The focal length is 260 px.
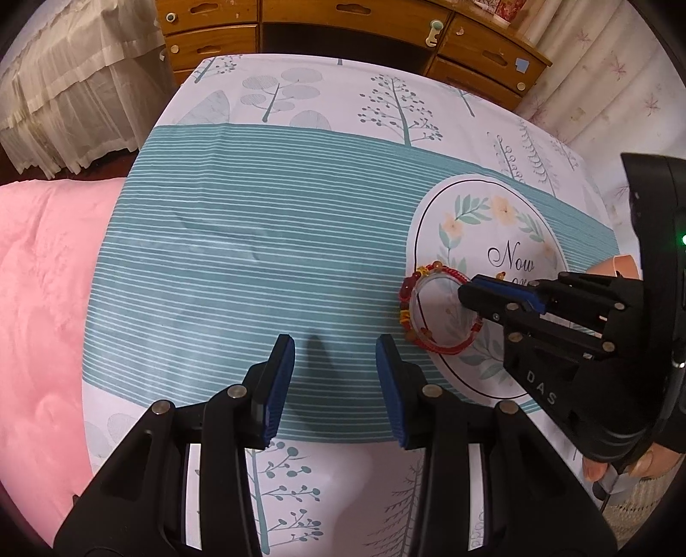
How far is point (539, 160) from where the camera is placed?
0.254 meters

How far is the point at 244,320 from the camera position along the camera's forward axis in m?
0.149

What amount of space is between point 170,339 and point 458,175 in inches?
10.30

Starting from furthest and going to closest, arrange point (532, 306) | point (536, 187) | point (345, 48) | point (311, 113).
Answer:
1. point (345, 48)
2. point (536, 187)
3. point (311, 113)
4. point (532, 306)

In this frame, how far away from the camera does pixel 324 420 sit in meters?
0.137

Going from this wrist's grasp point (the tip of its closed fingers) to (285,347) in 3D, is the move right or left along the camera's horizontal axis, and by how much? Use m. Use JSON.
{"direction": "left", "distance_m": 0.022}

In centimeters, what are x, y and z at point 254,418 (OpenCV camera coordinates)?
(-2.6, 4.6, 7.0)

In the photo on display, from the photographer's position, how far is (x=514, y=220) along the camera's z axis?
0.206 metres

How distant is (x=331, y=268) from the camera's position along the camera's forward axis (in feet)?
0.548

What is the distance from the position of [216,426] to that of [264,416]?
0.053 ft

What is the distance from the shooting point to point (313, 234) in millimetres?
172

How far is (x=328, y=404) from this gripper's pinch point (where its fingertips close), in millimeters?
46

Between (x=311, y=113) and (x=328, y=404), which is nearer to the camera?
(x=328, y=404)

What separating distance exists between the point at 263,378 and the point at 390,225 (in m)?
0.136

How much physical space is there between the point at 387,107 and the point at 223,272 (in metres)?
0.217

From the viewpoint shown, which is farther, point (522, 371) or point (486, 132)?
point (486, 132)

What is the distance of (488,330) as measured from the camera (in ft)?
0.554

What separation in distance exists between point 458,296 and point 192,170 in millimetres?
222

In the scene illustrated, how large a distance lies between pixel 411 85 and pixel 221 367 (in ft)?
1.112

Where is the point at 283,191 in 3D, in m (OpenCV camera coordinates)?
(-0.038, -0.056, 0.179)

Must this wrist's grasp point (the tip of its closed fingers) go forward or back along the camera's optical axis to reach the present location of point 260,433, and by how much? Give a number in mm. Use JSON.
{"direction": "back", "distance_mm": 65}

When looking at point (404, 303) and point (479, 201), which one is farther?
point (479, 201)

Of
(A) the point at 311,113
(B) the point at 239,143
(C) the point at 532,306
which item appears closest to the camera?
(C) the point at 532,306

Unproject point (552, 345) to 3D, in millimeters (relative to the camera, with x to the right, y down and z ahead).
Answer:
(95, 33, 83)

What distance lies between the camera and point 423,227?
0.187 meters

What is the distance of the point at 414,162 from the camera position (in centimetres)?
20.7

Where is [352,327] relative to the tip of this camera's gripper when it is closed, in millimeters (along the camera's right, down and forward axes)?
(10, 1, 27)
